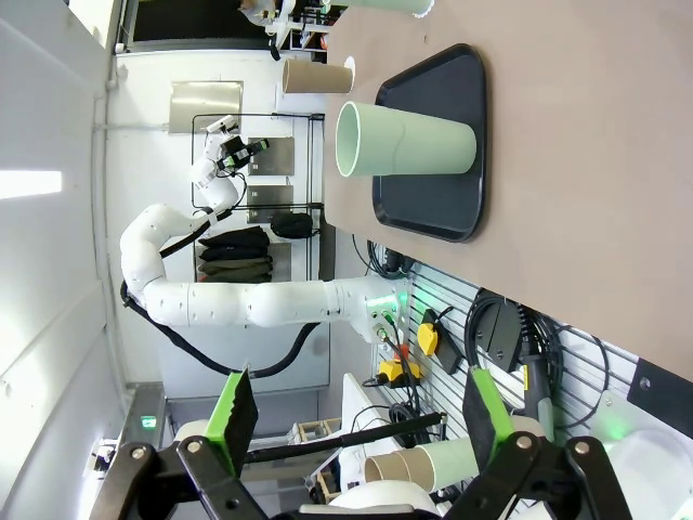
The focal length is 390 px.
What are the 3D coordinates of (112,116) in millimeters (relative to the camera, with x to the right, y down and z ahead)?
(-2612, -1701, 3582)

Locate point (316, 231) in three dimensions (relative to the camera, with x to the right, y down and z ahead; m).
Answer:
(-0.352, -0.439, 4.442)

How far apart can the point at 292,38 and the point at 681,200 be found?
377.9 cm

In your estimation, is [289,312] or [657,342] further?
[289,312]

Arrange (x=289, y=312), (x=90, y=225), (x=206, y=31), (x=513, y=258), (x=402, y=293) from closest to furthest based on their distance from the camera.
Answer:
(x=513, y=258) → (x=289, y=312) → (x=402, y=293) → (x=90, y=225) → (x=206, y=31)

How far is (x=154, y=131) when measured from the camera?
377.7cm

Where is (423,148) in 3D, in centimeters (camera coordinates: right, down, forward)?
(8.7, -13.8, 42.9)

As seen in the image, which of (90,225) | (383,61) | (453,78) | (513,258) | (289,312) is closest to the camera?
(513,258)

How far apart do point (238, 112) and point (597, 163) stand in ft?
14.113

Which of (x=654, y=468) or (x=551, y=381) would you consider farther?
(x=551, y=381)

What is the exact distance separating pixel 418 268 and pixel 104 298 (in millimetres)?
4026

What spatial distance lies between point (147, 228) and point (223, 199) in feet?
0.943

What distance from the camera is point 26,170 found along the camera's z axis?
2.026 m

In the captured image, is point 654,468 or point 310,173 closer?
point 654,468

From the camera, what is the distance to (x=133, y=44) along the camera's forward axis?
352.0 centimetres

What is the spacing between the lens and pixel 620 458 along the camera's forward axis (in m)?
0.337

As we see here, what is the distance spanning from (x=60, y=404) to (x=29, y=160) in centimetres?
185.5

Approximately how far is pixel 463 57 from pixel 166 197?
4.149 meters

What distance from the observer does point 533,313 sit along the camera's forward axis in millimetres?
547

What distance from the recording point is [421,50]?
21.73 inches

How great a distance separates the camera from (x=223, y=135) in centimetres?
103.9

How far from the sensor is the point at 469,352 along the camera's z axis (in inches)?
27.88

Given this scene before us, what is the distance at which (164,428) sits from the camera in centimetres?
396.5
